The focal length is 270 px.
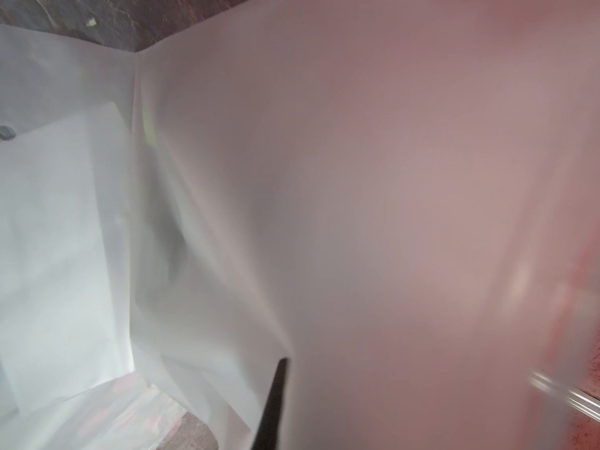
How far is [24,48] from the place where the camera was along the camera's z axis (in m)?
0.144

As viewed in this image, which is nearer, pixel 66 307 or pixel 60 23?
pixel 60 23

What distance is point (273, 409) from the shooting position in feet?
0.233

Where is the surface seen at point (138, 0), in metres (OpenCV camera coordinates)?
(-0.110, -0.143, 0.175)

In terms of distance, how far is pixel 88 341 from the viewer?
22.5 centimetres

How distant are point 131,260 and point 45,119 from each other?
0.114m

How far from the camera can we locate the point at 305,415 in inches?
2.71

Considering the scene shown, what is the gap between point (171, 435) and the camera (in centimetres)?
34.8

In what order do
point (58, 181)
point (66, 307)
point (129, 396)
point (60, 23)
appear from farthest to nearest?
point (129, 396) → point (66, 307) → point (58, 181) → point (60, 23)

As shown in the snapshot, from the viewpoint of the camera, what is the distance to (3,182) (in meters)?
0.154

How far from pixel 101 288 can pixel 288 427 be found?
0.723 ft

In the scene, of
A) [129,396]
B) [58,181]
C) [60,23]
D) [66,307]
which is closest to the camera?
[60,23]

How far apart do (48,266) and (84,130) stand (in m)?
0.095

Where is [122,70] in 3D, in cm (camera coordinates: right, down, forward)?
(-12.4, -10.1, 18.1)

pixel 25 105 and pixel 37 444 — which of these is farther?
pixel 37 444

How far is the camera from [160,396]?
31.0cm

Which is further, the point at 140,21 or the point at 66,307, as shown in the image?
the point at 66,307

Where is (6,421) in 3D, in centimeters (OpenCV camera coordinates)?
(-22.3, 13.9, 19.8)

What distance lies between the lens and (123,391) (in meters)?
0.269

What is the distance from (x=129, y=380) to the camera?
27.0cm

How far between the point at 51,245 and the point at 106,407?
0.173 metres

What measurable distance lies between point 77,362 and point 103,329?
0.097ft

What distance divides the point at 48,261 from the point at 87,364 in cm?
10.2
